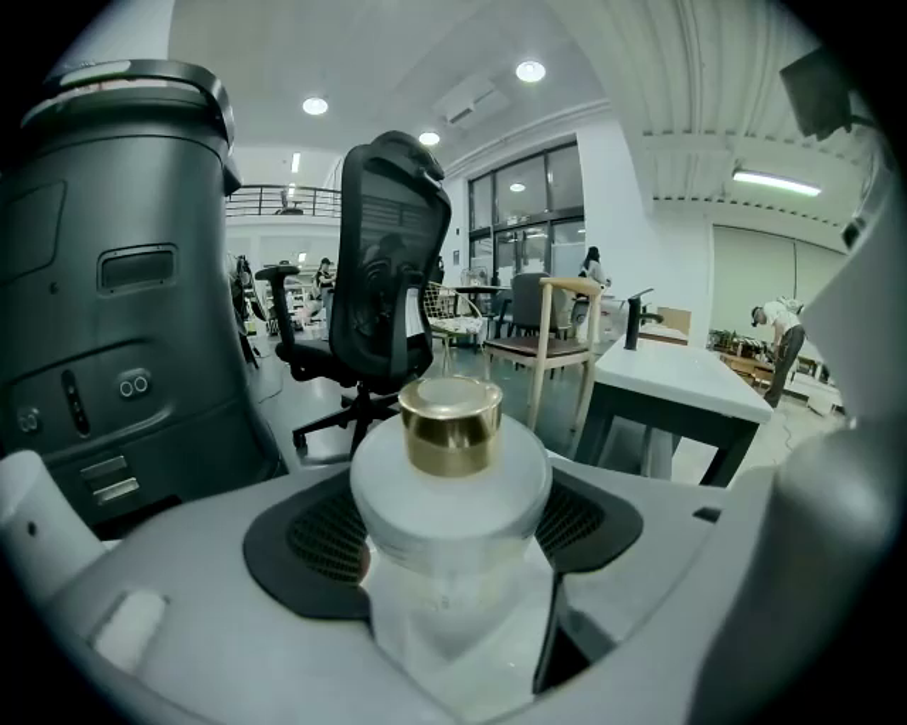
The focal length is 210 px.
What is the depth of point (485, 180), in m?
4.837
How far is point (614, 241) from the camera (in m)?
3.043
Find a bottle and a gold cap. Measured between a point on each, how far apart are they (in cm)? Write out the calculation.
Bottle: at (449, 499), depth ≈ 5.0 cm
Gold cap: at (449, 424), depth ≈ 4.8 cm
Difference in the image plane ≈ 2.2 cm
Depth difference = 5.0 − 4.8 = 0.2 cm
Straight-line distance = √(difference in the image plane² + depth difference²) = √(2.2² + 0.2²) = 2.2 cm
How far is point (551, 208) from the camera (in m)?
3.923
